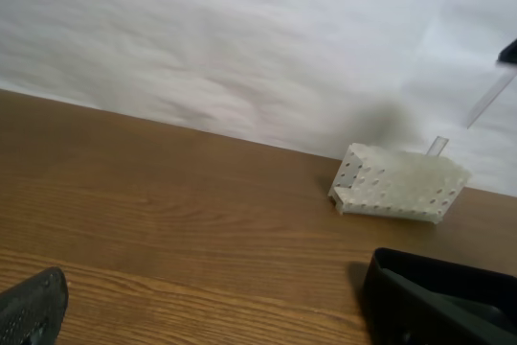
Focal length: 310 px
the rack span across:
10 cm
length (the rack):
18 cm
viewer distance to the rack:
45 cm
